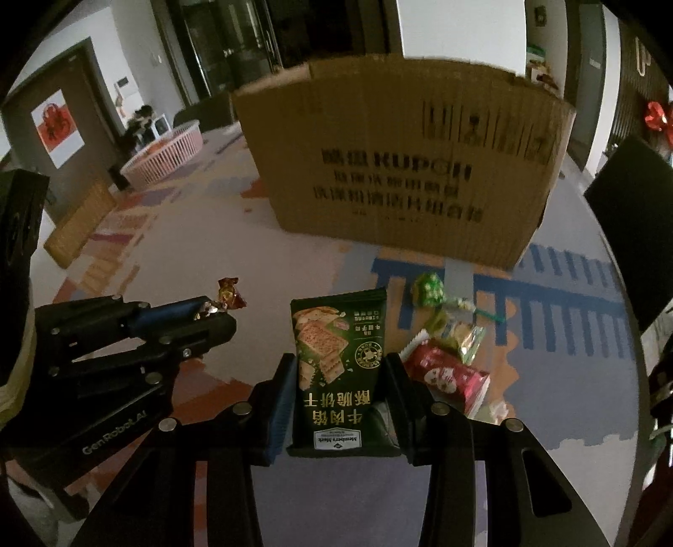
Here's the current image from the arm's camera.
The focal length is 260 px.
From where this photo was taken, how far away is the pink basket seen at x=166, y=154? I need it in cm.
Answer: 45.1
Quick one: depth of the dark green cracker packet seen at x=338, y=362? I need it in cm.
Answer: 11.7
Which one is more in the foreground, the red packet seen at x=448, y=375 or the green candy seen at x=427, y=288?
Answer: red packet
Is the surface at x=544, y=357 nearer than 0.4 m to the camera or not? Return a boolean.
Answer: true
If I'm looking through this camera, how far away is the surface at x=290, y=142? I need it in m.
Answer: 0.167
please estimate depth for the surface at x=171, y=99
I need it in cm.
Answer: 127.9
